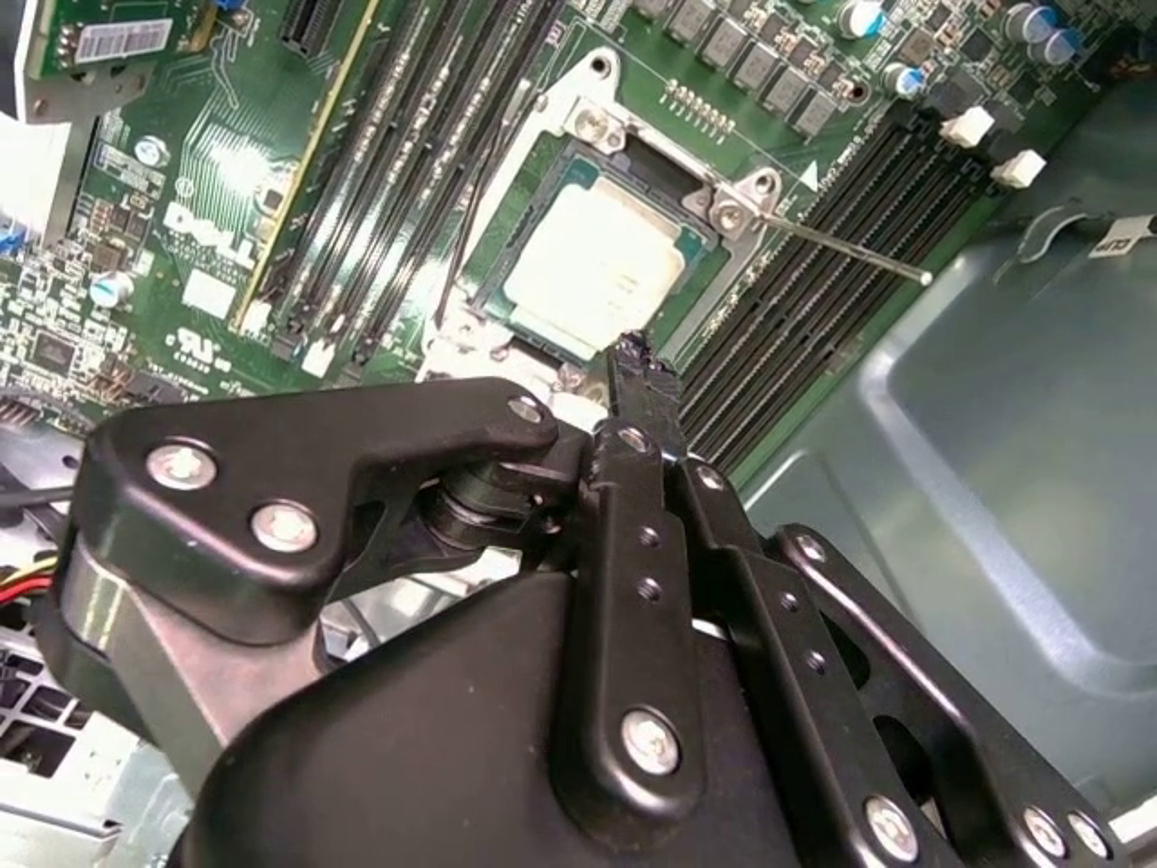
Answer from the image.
### How much distance separates the camera from the cpu located at x=597, y=270? Reply in plain English.
The camera sees the cpu located at x=597, y=270 at a depth of 20.6 cm.

### Quick check: width of the cpu located at x=597, y=270? Reply in plain English.
From the image, the width of the cpu located at x=597, y=270 is estimated at 4.2 cm.

### What's the camera's distance to the thin locking lever located at x=841, y=246? Reply in plain English.
Relative to the camera, the thin locking lever located at x=841, y=246 sits at a depth of 16.4 cm.

